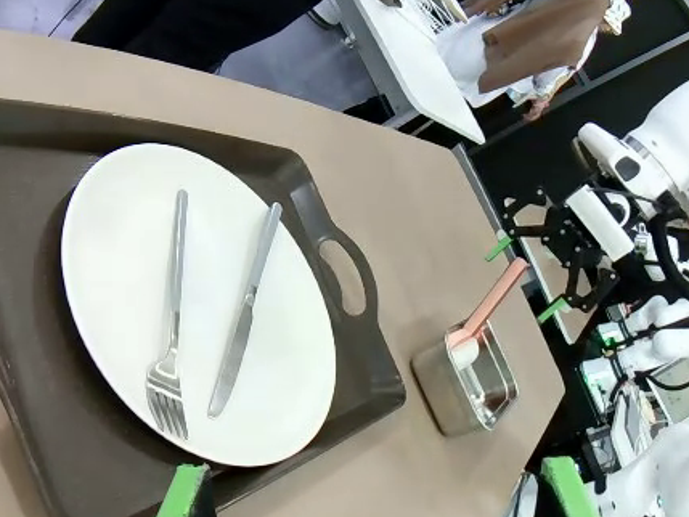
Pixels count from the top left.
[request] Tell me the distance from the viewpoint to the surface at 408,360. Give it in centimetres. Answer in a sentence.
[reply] The surface at 408,360 lies at roughly 65.8 cm from the camera.
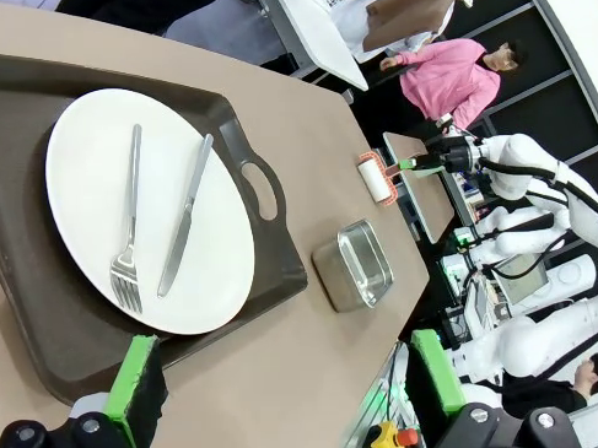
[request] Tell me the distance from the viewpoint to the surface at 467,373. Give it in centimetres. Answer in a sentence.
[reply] The surface at 467,373 lies at roughly 103.3 cm from the camera.
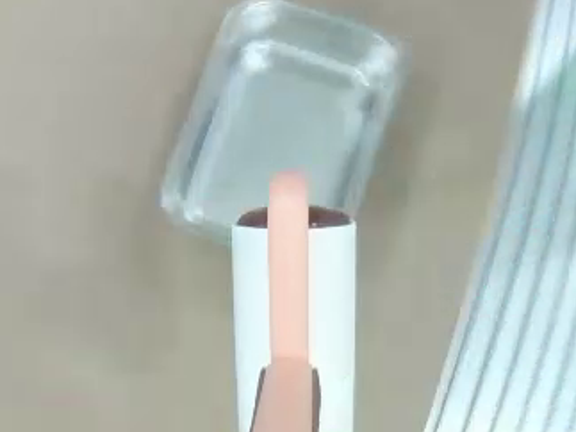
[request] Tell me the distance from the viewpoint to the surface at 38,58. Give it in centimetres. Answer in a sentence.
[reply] The surface at 38,58 lies at roughly 51.1 cm from the camera.
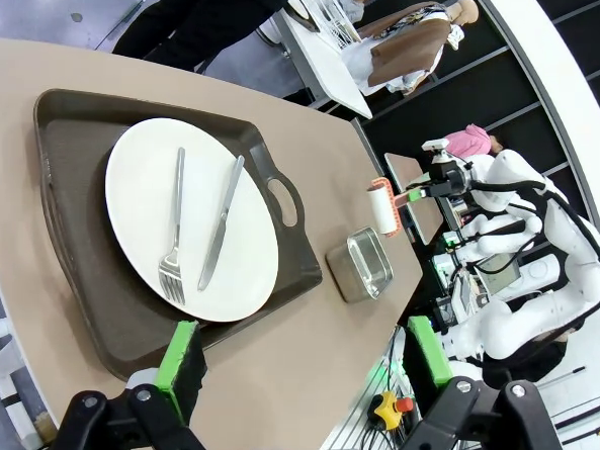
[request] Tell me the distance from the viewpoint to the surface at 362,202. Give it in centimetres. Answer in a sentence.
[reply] The surface at 362,202 lies at roughly 97.5 cm from the camera.
